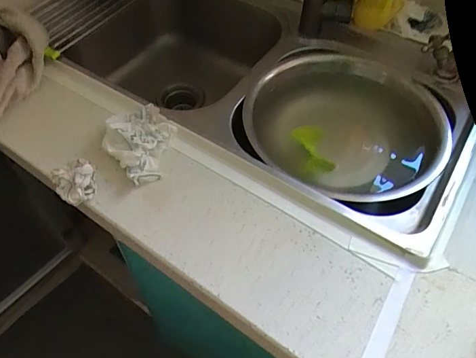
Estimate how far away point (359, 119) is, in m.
0.591
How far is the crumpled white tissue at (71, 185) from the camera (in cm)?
52.1
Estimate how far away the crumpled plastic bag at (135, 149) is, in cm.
55.8
